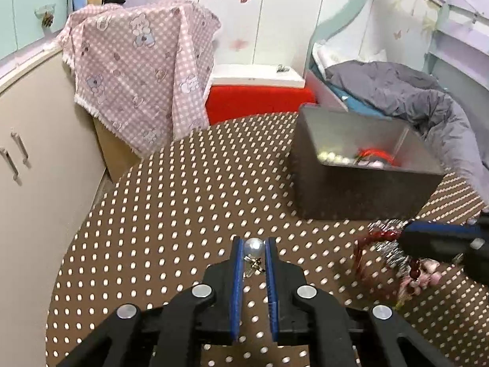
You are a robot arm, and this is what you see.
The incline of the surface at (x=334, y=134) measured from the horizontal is 89°.
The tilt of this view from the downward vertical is 46°.
